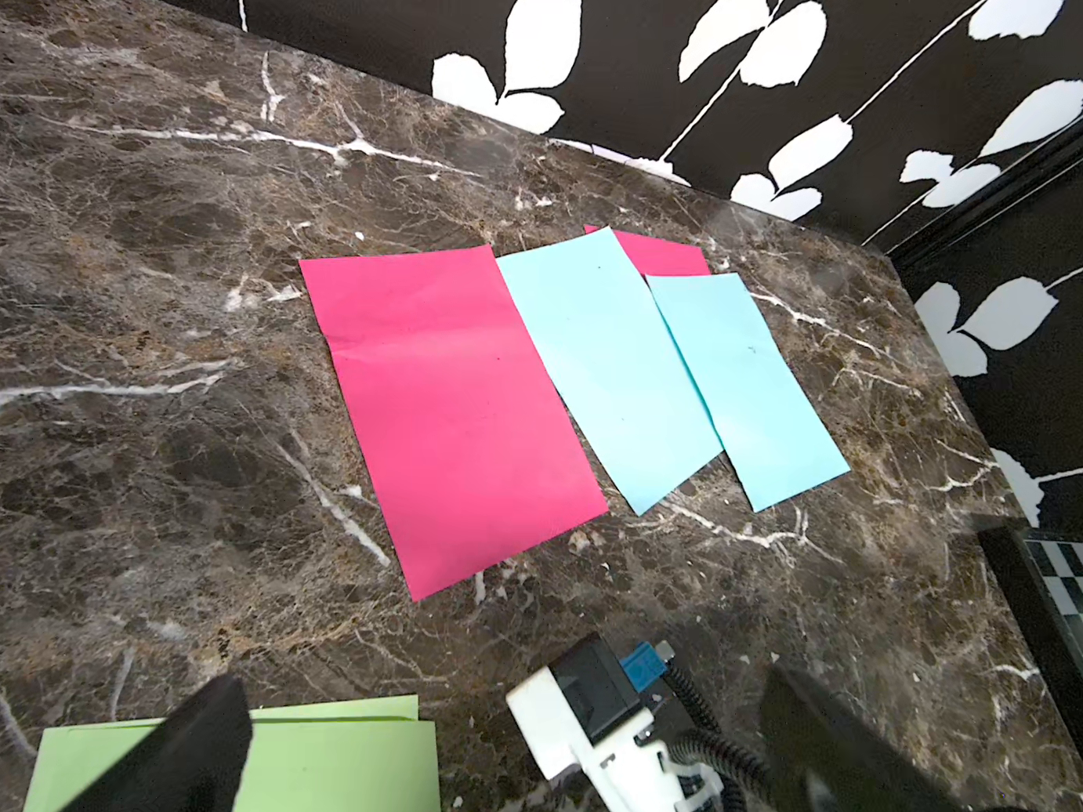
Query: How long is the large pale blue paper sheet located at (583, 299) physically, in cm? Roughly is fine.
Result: 21 centimetres
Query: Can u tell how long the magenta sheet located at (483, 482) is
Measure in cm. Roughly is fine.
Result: 21 centimetres
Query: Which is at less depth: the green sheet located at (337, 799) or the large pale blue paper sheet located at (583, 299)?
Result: The green sheet
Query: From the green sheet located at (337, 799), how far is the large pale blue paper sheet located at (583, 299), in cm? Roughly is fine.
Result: 35 centimetres
